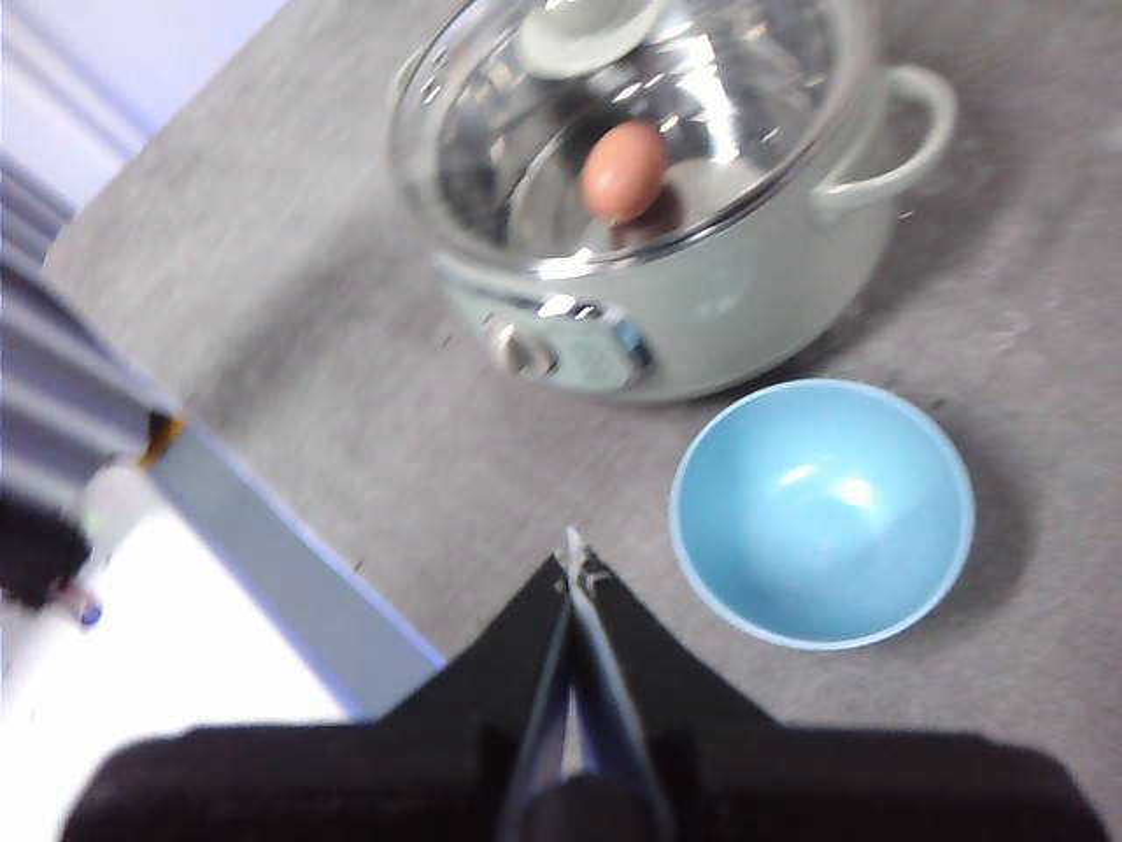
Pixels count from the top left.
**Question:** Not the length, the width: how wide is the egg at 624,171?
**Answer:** 5.3 centimetres wide.

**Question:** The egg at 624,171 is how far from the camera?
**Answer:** I'd estimate 41.7 centimetres.

